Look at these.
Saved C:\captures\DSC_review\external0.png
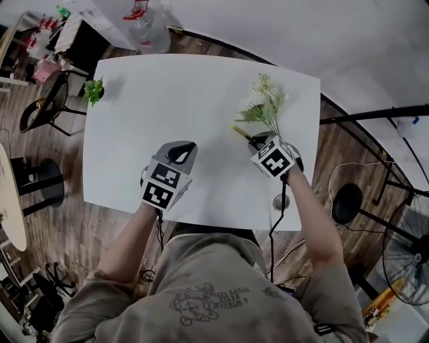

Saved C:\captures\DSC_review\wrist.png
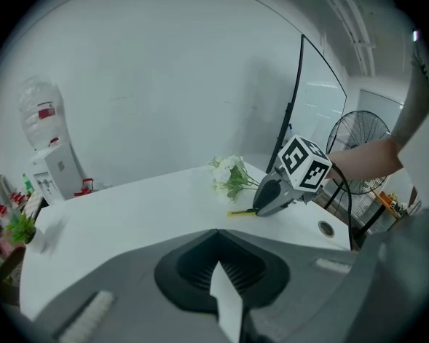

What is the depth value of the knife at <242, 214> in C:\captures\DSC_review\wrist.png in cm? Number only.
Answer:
27.5
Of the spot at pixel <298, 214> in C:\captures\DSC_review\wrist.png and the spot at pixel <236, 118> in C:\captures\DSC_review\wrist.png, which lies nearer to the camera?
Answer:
spot at pixel <298, 214> in C:\captures\DSC_review\wrist.png
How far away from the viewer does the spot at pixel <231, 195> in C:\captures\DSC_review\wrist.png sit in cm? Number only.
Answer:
27.7
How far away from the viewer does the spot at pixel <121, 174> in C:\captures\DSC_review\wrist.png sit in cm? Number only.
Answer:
75.5
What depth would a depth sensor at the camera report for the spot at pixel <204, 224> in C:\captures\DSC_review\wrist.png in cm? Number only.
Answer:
23.9
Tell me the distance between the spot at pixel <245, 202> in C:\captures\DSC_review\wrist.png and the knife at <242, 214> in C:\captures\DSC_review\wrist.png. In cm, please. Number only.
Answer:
5.2
